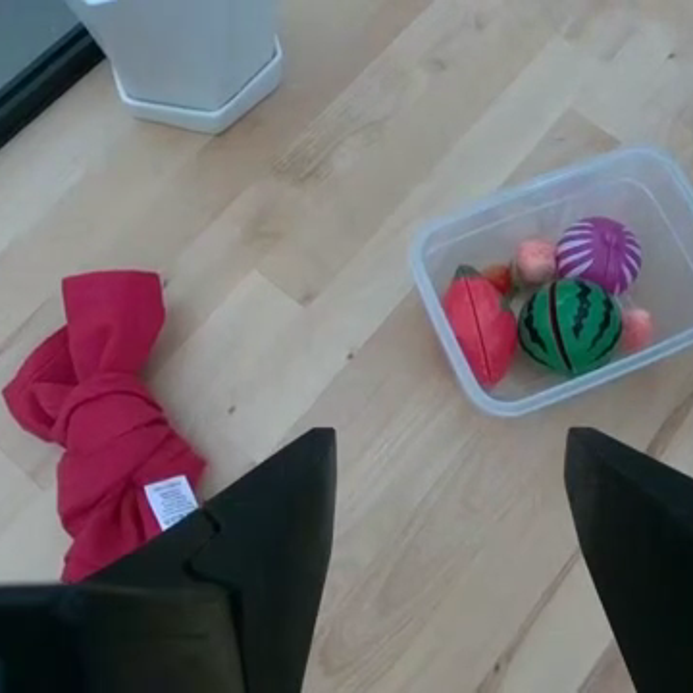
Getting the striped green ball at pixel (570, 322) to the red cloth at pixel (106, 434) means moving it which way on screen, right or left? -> left
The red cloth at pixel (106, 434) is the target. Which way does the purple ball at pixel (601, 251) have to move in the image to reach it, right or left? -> left
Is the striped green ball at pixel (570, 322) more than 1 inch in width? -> yes
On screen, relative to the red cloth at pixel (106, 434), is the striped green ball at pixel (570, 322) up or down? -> up
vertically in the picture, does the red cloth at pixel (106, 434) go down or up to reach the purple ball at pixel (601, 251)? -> up
